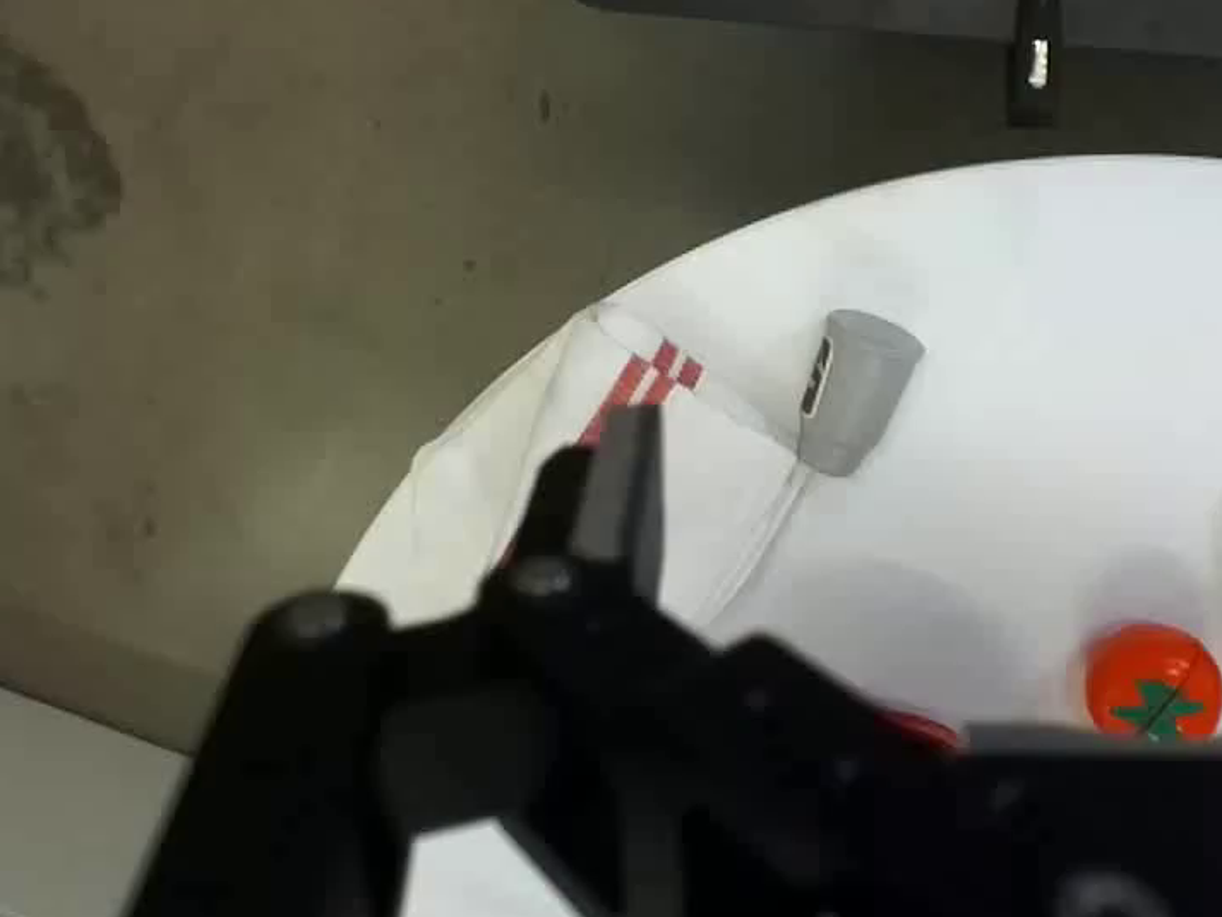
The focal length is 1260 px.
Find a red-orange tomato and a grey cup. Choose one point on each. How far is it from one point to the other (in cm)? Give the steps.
Red-orange tomato: at (1152, 681), depth ≈ 55.9 cm
Grey cup: at (861, 384), depth ≈ 58.3 cm
Offset in the image plane ≈ 18.2 cm
Depth offset = 58.3 - 55.9 = 2.4 cm
Distance = √(offset in the image plane² + depth offset²) = √(18.2² + 2.4²) = 18.4 cm
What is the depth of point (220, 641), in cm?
156.3
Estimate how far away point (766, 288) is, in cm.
60.7
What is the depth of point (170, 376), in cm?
152.4
